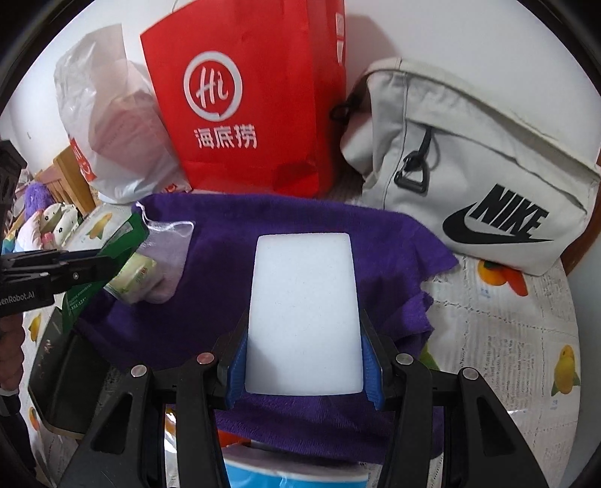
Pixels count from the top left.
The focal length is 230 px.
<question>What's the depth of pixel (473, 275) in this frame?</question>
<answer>204 mm.</answer>
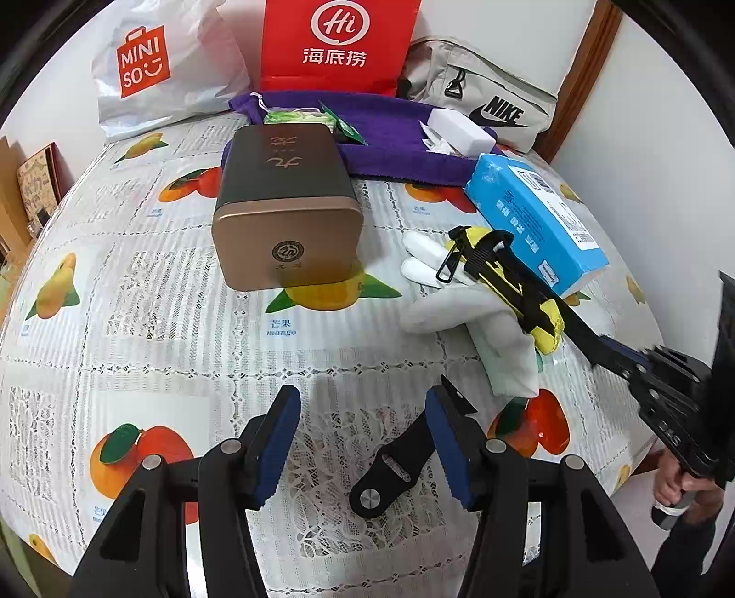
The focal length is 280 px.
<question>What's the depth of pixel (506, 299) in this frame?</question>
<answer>156 mm.</answer>
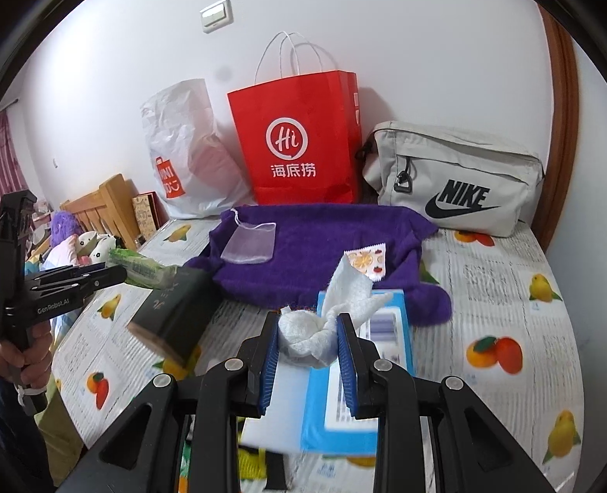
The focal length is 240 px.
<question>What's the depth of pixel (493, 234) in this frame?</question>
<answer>345 mm.</answer>
